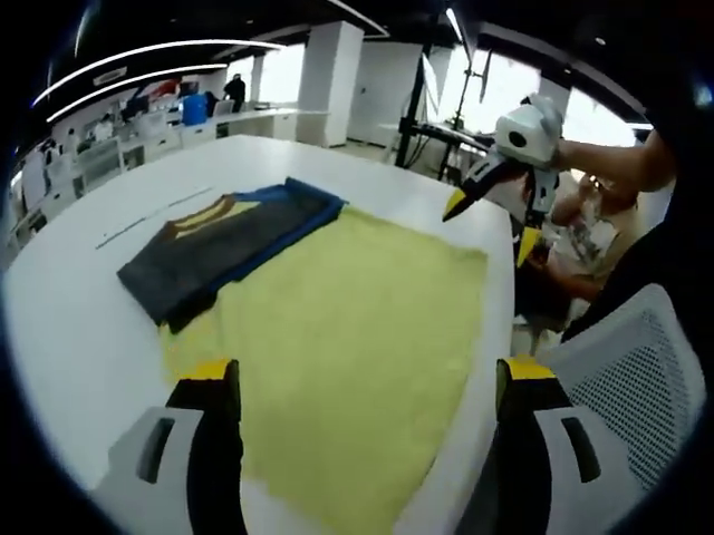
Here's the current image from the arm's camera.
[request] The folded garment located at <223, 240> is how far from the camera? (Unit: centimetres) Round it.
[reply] About 26 centimetres
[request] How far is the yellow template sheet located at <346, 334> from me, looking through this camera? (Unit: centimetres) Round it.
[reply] About 19 centimetres
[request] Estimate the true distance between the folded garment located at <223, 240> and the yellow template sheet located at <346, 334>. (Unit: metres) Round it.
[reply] About 0.20 metres
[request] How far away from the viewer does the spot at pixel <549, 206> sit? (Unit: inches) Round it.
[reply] About 8 inches
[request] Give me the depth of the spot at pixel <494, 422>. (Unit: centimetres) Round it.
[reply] About 14 centimetres
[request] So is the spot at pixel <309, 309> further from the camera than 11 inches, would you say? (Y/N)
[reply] N
